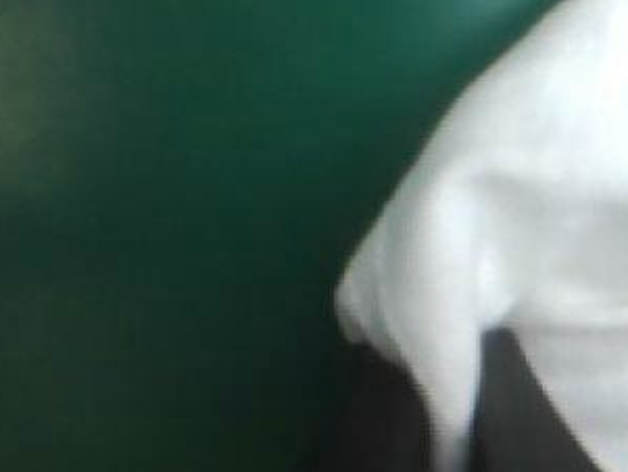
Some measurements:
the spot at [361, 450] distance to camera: 9 centimetres
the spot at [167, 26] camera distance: 11 centimetres
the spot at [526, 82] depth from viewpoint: 11 centimetres
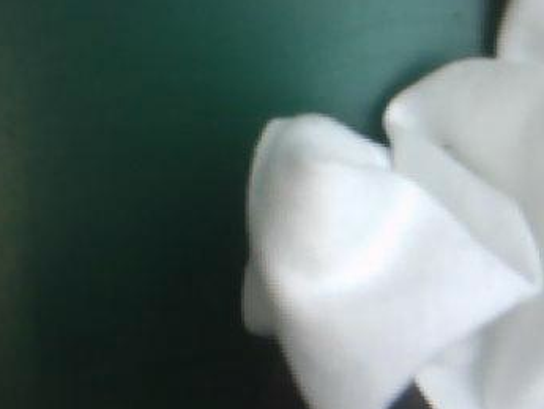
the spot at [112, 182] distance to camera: 13 centimetres
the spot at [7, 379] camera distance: 14 centimetres
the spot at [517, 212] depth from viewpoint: 13 centimetres
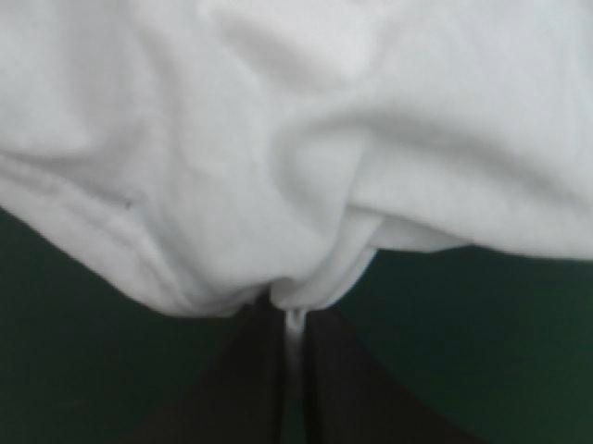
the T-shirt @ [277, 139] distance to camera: 10 centimetres
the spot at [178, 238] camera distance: 10 centimetres
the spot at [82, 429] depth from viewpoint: 13 centimetres
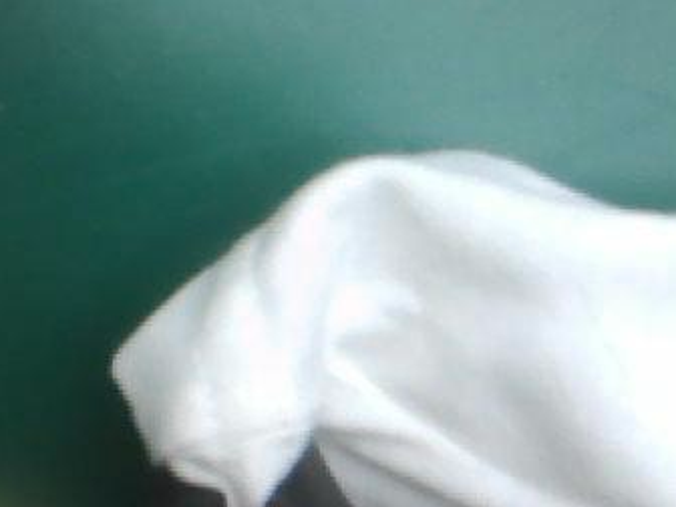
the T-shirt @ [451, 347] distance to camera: 12 centimetres
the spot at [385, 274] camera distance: 12 centimetres
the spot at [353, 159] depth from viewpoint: 12 centimetres
